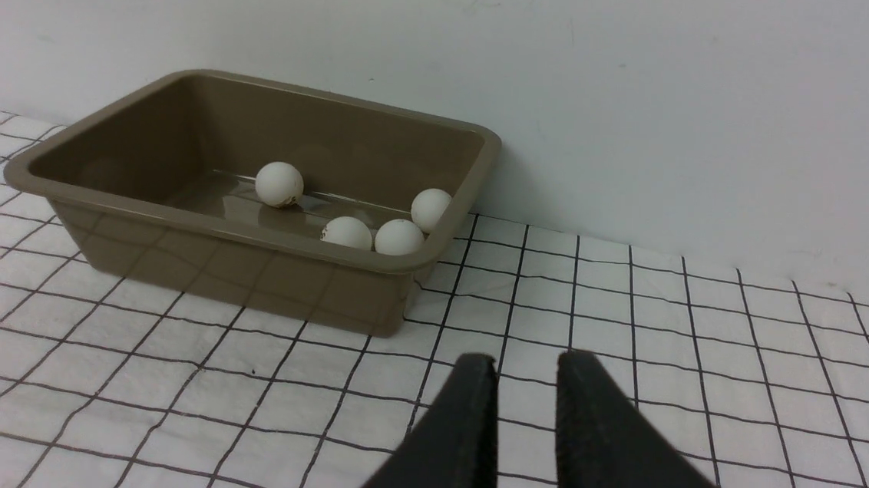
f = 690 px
Check whether the box at <230, 272> measures more than 22 centimeters from side to side. Yes.
Estimate depth: the box at <230, 272>. 48.7 centimeters.
